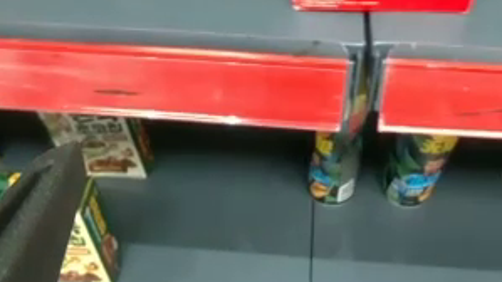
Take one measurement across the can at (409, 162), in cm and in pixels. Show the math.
Actual size ~ 6.7 cm
Edge pixels: (390, 153), (439, 177)
Size in pixels = sqrt((439 - 390)**2 + (177 - 153)**2) = 55 px
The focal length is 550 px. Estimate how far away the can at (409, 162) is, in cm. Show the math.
Distance from the camera = focal length * actual size / size in pixels = 550 * 6.7 / 55 = 67.0 cm
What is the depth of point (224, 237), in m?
0.712
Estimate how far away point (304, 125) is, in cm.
31.4
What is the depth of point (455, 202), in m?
0.751
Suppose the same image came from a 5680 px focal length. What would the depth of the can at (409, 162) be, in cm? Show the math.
Distance from the camera = focal length * actual size / size in pixels = 5680 * 6.7 / 55 = 691.9 cm
